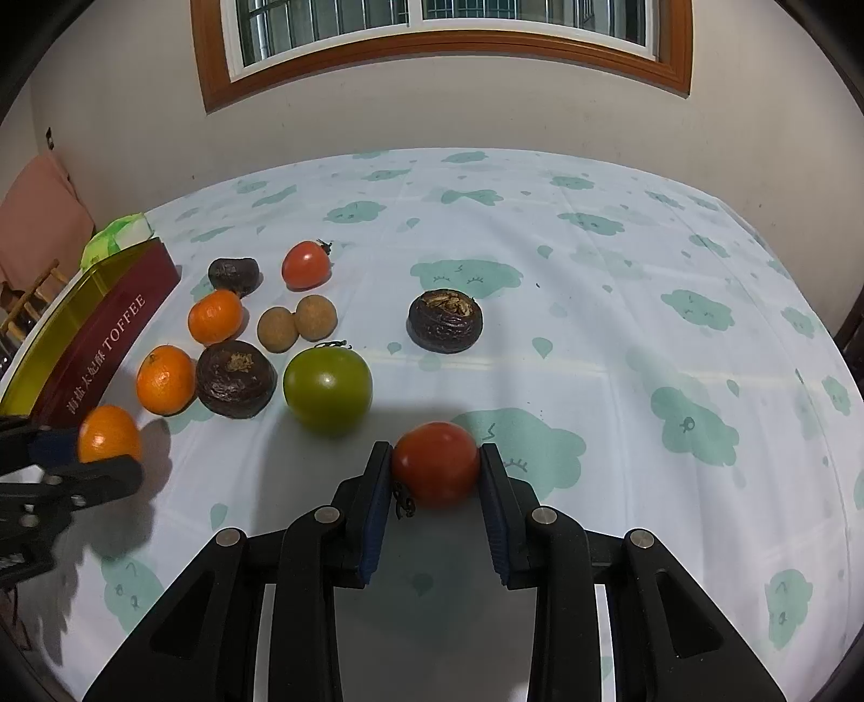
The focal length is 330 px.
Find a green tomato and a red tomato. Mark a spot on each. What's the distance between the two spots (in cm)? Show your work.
Green tomato: pixel (328, 381), depth ≈ 12.3 cm
Red tomato: pixel (436, 459), depth ≈ 10.5 cm
Offset in the image plane ≈ 4.8 cm
Depth offset = 12.3 - 10.5 = 1.8 cm
Straight-line distance = √(offset in the image plane² + depth offset²) = √(4.8² + 1.8²) = 5.1 cm
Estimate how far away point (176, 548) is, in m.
0.101
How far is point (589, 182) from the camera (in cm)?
34.7
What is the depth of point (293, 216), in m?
0.309
